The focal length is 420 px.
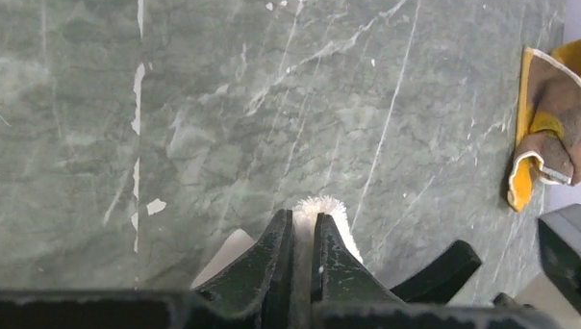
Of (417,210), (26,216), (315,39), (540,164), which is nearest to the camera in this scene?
(26,216)

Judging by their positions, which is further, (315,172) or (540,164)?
(540,164)

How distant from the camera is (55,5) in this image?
6.51 inches

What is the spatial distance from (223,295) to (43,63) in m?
0.133

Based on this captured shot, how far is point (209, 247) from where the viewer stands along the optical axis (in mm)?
214

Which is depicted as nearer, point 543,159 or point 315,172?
point 315,172

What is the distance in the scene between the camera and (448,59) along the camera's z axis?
35.9 cm

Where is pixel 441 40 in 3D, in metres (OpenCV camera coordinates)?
(0.130, -0.106, 0.349)

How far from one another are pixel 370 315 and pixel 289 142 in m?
0.214

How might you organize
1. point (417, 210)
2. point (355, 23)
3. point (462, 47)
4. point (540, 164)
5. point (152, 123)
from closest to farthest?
point (152, 123)
point (355, 23)
point (417, 210)
point (462, 47)
point (540, 164)

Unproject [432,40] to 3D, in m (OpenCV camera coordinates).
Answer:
(0.119, -0.103, 0.340)

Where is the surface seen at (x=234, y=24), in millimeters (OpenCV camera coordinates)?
(-28, -71, 216)

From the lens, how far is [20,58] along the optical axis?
0.159 meters

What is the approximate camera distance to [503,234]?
1.538 feet

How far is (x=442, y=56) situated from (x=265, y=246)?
301 millimetres

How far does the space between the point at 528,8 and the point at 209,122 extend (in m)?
0.451

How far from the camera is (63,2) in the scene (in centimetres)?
16.7

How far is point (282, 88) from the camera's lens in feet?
0.784

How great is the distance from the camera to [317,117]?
0.259 meters

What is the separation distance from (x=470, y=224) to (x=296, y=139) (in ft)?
0.833

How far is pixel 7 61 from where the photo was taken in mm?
157

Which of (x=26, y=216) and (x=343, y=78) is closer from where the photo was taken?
(x=26, y=216)

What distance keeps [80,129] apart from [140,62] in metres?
0.038
